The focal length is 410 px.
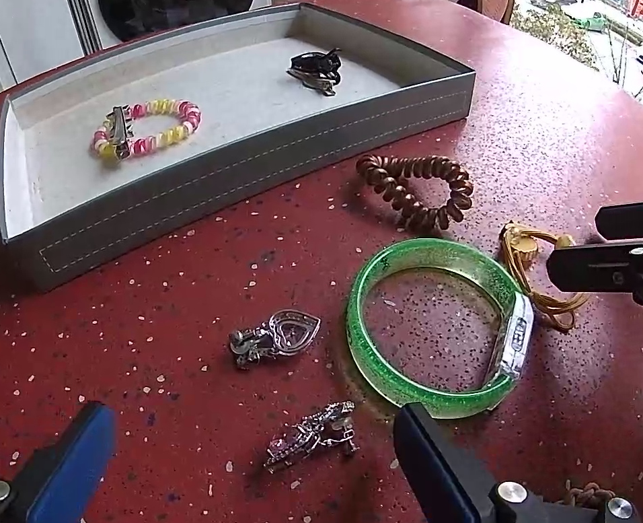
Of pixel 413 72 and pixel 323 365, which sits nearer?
pixel 323 365

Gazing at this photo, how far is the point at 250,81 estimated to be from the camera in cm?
29.2

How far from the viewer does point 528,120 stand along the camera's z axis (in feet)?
0.922

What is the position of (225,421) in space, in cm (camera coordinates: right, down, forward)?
(-3.2, 5.4, 13.1)

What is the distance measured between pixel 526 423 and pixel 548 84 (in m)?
0.346

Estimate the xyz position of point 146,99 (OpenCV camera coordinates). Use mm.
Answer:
(-128, -127, 281)

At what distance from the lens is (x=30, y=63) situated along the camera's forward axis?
35.92 inches

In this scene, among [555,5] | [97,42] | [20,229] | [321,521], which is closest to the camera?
[321,521]

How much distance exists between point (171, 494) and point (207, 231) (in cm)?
11.9

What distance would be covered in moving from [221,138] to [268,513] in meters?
0.201

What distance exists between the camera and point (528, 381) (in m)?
0.144

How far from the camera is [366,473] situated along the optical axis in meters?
0.121

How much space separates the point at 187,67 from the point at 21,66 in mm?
1047

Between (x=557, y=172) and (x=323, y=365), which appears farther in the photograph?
(x=557, y=172)

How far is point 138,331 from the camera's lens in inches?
6.01

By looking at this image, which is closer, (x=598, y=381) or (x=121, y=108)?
(x=598, y=381)

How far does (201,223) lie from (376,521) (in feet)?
0.492

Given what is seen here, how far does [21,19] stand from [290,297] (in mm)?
1261

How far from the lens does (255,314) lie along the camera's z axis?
0.161m

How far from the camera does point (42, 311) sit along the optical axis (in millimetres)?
157

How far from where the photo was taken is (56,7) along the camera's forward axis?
849 mm

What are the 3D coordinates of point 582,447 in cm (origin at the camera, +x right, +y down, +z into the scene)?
(10.4, 6.7, 12.5)

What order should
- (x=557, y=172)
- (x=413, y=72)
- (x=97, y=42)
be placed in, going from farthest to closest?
(x=97, y=42) → (x=413, y=72) → (x=557, y=172)
